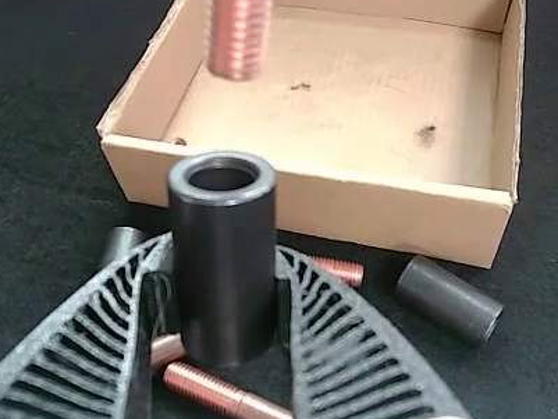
Before I go further, how long is the black sleeve @ (221, 223) (m)? Digits only. Answer: 0.043
Compute the depth of the cardboard box in camera coordinates. Answer in m. Digits only. Answer: 0.268
Before the grasp: does the black sleeve @ (221, 223) fit within a 0.05m grip aperture? Yes or no? Answer: Yes.
ok so the black sleeve @ (221, 223) and the loose bolt, which one is further away from the camera in this shot Answer: loose bolt
Quick check: how far is the loose sleeve @ (451, 301) from the black sleeve @ (221, 223) (m)? Digits only. Answer: 0.157
